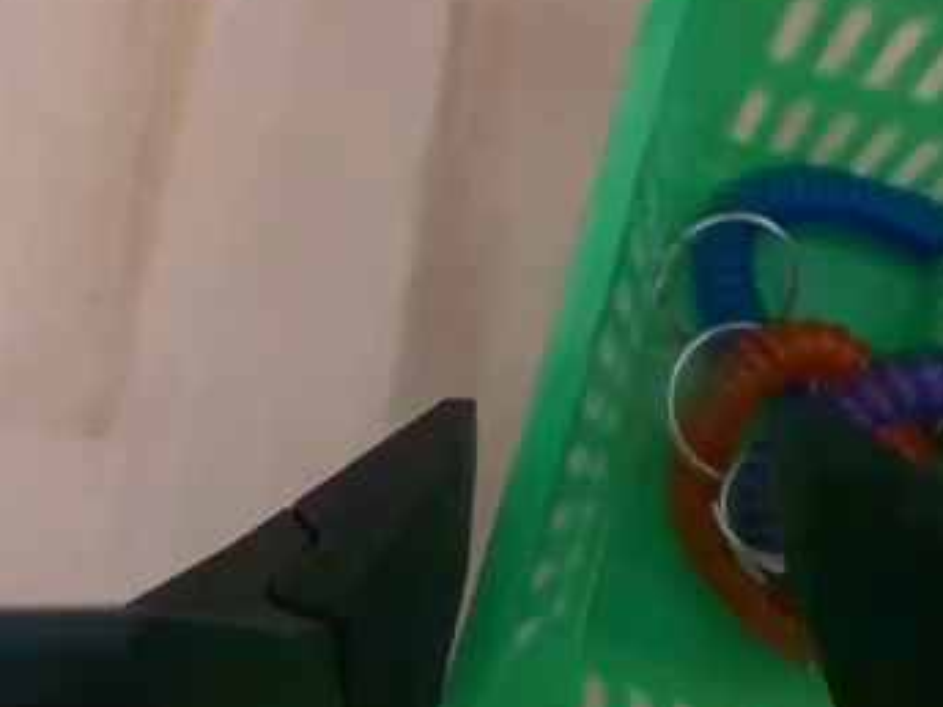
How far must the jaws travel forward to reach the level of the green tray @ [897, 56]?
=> Something like 2.5 centimeters.
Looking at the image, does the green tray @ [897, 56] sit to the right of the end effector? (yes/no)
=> yes
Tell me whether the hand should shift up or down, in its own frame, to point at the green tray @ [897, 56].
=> Shift up.
